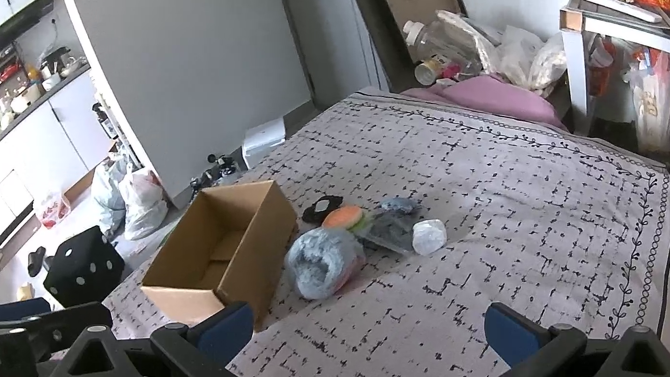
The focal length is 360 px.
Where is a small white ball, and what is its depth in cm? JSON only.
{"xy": [428, 237], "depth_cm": 44.3}
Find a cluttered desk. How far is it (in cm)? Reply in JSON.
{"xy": [648, 20], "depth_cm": 38.1}
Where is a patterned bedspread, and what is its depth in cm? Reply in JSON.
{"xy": [527, 213], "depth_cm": 46.0}
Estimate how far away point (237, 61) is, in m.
1.469
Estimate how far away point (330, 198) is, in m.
0.569
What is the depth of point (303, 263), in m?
0.415
